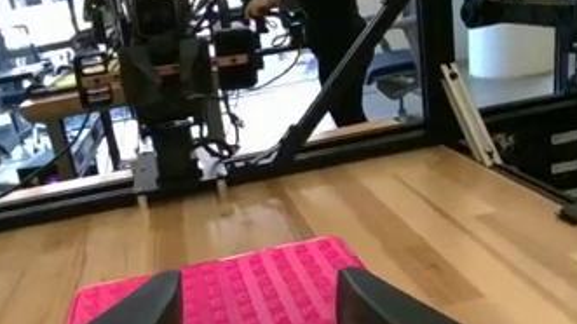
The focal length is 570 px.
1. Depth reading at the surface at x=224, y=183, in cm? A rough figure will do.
75 cm
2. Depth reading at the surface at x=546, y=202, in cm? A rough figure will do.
59 cm
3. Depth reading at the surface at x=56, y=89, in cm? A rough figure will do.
203 cm
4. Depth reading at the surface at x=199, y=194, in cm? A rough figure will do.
74 cm
